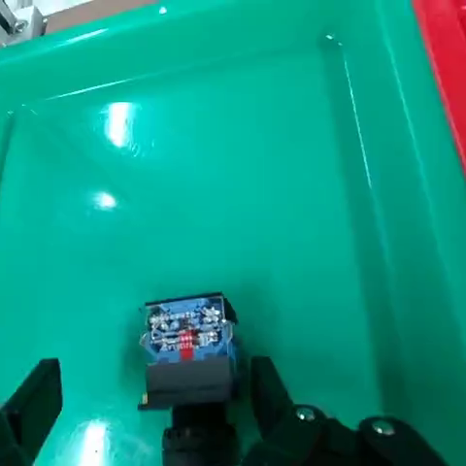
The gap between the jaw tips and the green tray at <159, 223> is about 0.073 m.
